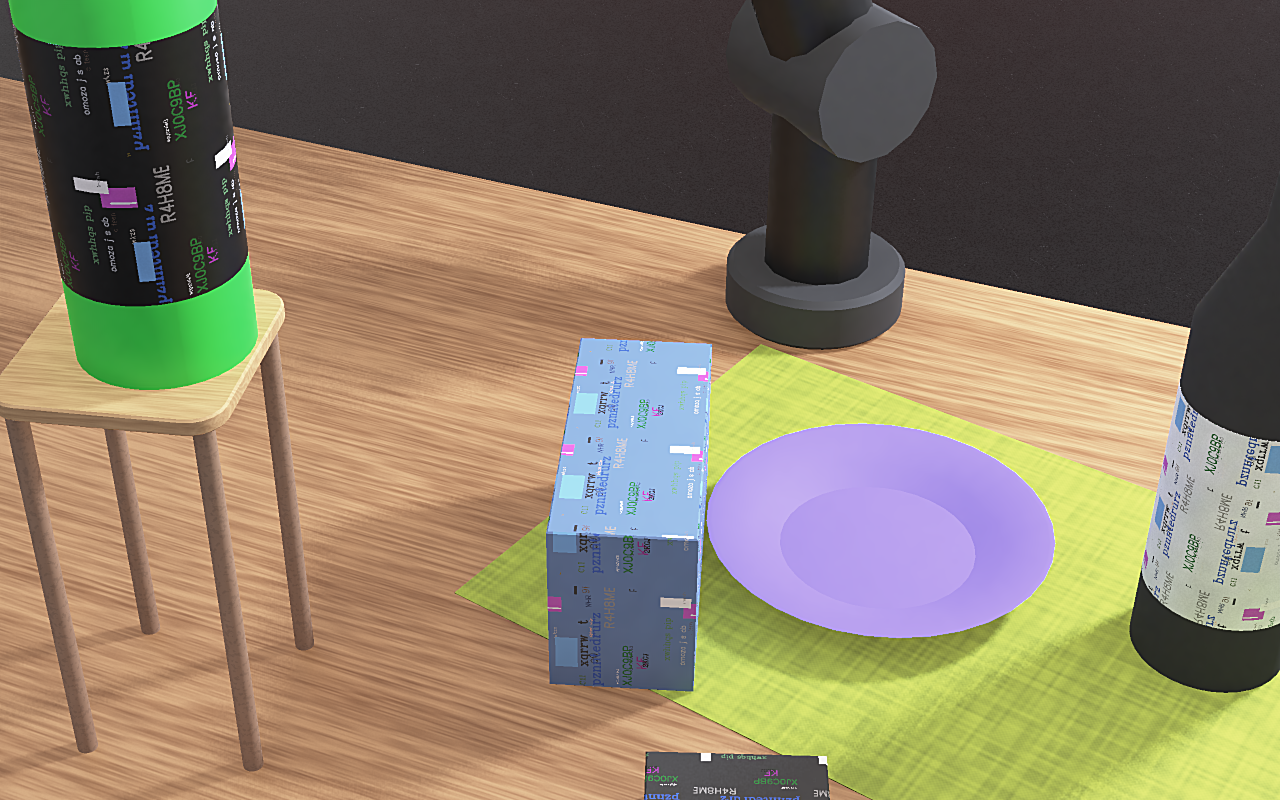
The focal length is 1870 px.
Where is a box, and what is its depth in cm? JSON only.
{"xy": [629, 517], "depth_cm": 87.0}
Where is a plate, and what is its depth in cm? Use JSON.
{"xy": [880, 530], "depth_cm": 101.0}
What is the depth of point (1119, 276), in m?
2.785
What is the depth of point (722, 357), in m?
1.159
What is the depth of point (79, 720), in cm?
86.1
